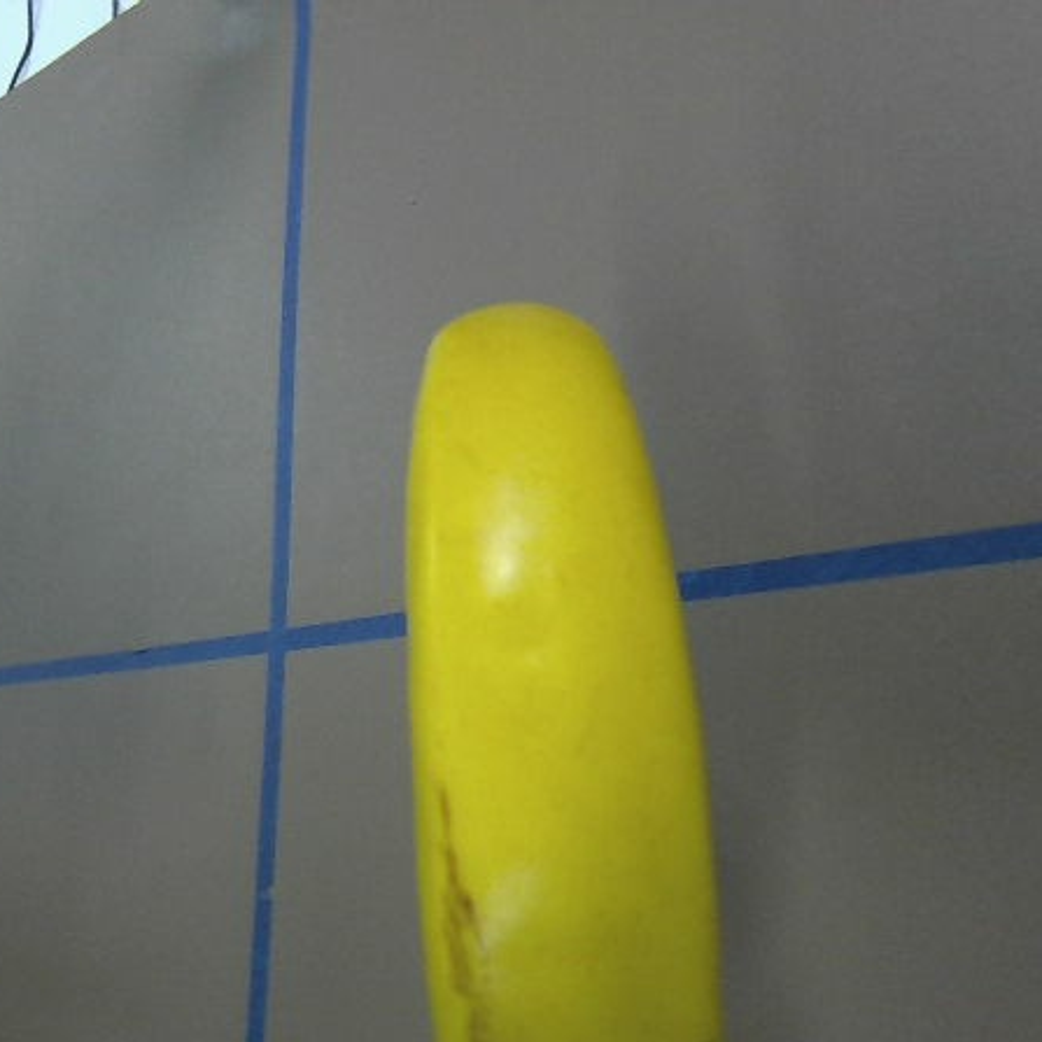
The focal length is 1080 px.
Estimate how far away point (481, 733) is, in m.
0.14
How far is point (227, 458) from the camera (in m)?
0.51
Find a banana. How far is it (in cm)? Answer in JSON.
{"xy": [562, 793], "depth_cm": 13.5}
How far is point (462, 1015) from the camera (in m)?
0.14
